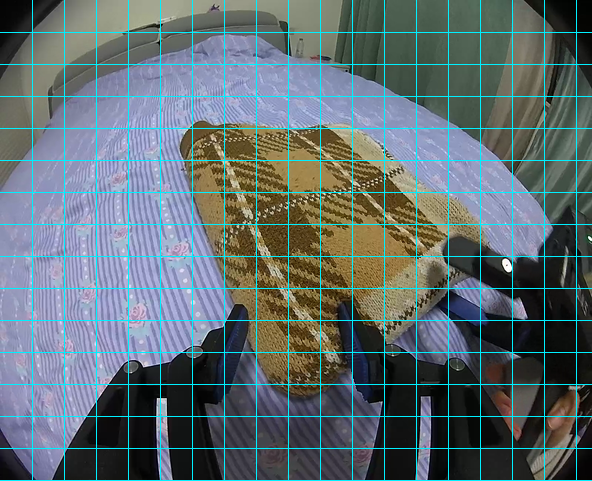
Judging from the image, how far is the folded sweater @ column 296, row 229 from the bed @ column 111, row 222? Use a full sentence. Going straight from the folded sweater @ column 296, row 229 to the bed @ column 111, row 222 covers 18.9 centimeters.
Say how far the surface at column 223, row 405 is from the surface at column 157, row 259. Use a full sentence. Going straight from the surface at column 223, row 405 to the surface at column 157, row 259 covers 12.0 centimeters.
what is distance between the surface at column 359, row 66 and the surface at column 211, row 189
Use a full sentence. The direct distance between the surface at column 359, row 66 and the surface at column 211, row 189 works out to 200.8 centimeters.
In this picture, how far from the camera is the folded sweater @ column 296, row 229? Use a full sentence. In this image, the depth of the folded sweater @ column 296, row 229 is roughly 12.8 centimeters.
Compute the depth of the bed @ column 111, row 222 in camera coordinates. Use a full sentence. The distance between the lens and the bed @ column 111, row 222 is 17.4 centimeters.
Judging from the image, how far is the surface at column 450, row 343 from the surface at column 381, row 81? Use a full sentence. A straight line from the surface at column 450, row 343 to the surface at column 381, row 81 would be 186.2 centimeters long.
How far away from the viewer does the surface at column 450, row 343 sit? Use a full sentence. The distance between the lens and the surface at column 450, row 343 is 14.7 centimeters.
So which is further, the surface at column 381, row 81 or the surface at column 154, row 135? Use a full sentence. Of the two, the surface at column 381, row 81 and the surface at column 154, row 135, the farther is the surface at column 381, row 81.
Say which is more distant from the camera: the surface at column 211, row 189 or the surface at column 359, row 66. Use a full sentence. Of the surface at column 211, row 189 and the surface at column 359, row 66, the one with the larger depth is the surface at column 359, row 66.
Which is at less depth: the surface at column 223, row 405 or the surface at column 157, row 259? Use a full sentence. From the camera's viewpoint, the closer of the surface at column 223, row 405 and the surface at column 157, row 259 is the surface at column 223, row 405.
